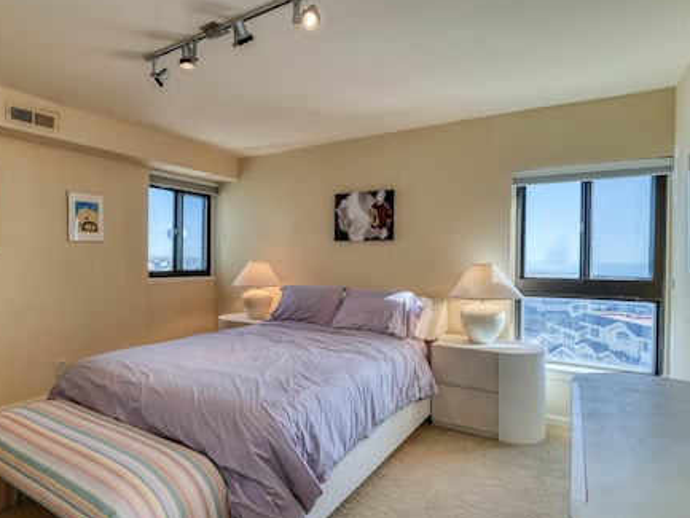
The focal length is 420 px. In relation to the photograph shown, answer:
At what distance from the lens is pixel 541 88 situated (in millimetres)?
2844

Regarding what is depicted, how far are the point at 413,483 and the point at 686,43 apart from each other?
270cm

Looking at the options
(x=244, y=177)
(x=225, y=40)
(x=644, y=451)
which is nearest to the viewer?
(x=644, y=451)

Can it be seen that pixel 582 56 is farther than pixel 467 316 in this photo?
No

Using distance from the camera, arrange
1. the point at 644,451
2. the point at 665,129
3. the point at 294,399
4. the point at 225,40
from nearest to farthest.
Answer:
the point at 644,451 → the point at 294,399 → the point at 225,40 → the point at 665,129

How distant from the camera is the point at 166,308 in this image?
13.6 feet

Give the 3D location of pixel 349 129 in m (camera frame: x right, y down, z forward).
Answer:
(0.03, -1.13, 3.68)

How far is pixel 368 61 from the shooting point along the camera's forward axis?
2.41m

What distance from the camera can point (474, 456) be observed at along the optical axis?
2.59 metres

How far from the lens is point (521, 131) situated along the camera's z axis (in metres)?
3.26

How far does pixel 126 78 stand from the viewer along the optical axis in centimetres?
259

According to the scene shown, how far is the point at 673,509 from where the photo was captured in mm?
814

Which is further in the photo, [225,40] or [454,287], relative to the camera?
[454,287]

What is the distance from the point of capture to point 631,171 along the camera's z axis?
303 centimetres

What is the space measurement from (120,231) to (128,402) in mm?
2346

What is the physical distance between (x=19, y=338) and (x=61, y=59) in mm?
2089

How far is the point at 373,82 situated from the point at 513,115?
4.12ft

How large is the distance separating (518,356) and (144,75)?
9.79ft

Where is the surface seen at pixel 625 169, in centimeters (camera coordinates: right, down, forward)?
(195, -62, 305)

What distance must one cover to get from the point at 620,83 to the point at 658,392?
6.94 ft

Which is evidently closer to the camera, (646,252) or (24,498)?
(24,498)

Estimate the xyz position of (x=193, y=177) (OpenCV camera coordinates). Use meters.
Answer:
(-1.65, -0.88, 4.42)

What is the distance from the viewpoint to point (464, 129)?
11.4ft
